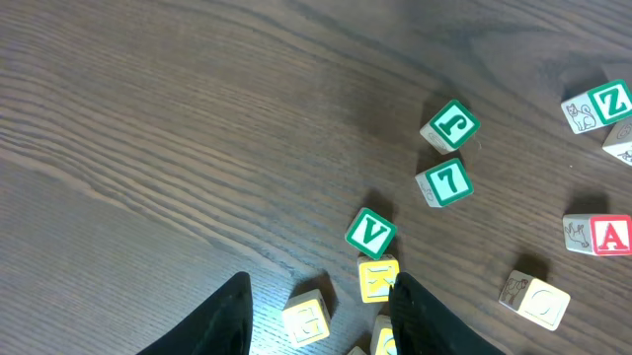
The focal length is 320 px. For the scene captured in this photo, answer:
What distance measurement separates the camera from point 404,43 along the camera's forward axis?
290 mm

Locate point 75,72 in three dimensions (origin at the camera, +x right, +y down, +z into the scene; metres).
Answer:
(-0.235, -0.102, 0.307)

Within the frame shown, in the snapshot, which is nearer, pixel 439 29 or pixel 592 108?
pixel 592 108

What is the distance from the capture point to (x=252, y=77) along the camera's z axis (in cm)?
29.6

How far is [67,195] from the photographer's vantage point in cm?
29.7

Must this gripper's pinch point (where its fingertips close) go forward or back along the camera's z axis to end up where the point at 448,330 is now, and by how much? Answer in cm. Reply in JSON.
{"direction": "back", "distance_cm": 3.3}

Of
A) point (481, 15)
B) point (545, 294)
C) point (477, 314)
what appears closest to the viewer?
point (545, 294)

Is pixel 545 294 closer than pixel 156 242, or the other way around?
pixel 545 294

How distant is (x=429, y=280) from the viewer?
0.27 meters

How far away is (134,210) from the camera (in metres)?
0.29

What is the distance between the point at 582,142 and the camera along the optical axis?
0.27m

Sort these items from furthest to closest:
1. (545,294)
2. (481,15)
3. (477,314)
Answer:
(481,15)
(477,314)
(545,294)

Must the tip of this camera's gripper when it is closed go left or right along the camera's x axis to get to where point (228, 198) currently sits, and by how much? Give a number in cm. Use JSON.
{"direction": "left", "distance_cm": 7.9}

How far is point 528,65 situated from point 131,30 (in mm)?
371

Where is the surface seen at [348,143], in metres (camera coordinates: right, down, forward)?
(0.026, -0.031, 0.285)

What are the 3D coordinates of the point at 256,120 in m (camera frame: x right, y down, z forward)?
(-0.056, -0.052, 0.292)

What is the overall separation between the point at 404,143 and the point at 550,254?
15.4 cm

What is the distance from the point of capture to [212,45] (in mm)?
301

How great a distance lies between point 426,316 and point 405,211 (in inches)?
8.48

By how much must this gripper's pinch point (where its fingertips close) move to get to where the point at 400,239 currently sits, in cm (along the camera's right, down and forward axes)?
(7.2, 1.9, 18.0)

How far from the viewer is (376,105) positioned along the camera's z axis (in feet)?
0.94

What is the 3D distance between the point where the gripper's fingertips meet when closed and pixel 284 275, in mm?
193

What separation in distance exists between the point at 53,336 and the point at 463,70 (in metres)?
0.44

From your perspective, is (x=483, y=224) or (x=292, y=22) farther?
(x=292, y=22)

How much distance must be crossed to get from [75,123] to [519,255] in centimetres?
42.0

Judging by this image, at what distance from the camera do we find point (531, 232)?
27.0cm

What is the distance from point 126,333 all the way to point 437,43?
38.1 centimetres
